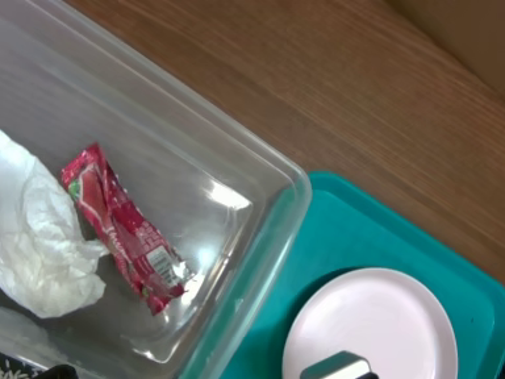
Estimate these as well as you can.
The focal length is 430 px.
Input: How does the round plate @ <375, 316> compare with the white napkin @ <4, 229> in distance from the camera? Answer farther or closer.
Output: Farther
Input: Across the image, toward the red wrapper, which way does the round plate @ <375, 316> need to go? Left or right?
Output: Left
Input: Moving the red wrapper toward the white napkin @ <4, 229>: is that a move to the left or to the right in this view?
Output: Left
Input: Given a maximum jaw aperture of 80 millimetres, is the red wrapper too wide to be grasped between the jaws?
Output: No
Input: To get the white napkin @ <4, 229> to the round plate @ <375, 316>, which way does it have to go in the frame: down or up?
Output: Down
